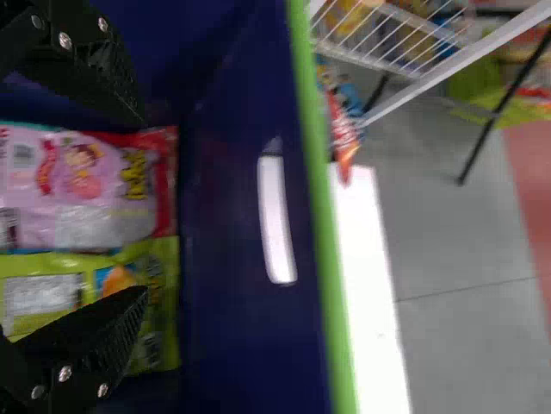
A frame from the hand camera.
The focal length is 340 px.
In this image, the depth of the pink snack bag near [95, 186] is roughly 14.8 in.
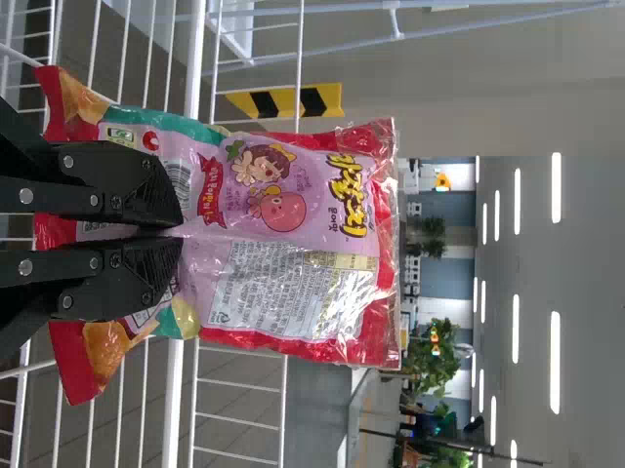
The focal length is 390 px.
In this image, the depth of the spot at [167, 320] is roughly 8.5 in.
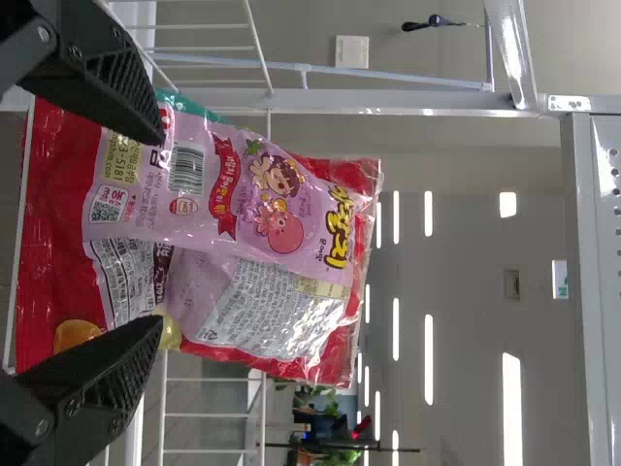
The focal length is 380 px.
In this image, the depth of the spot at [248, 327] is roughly 8.6 in.
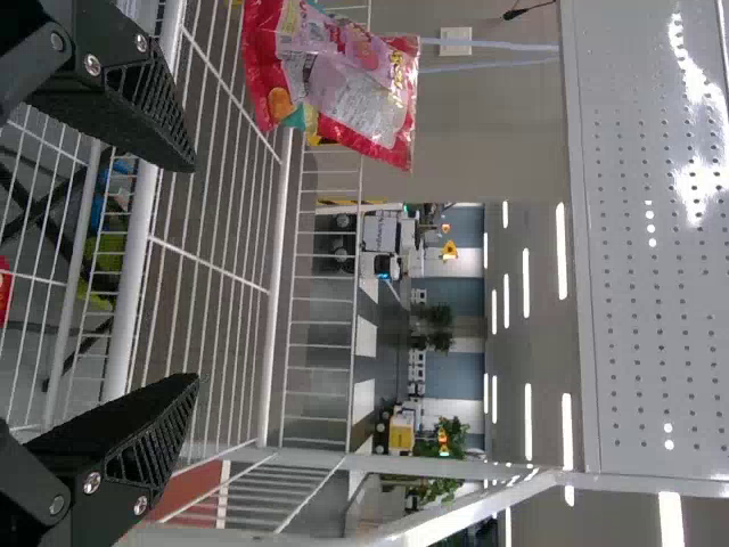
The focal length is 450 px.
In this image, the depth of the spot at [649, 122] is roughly 20.3 in.
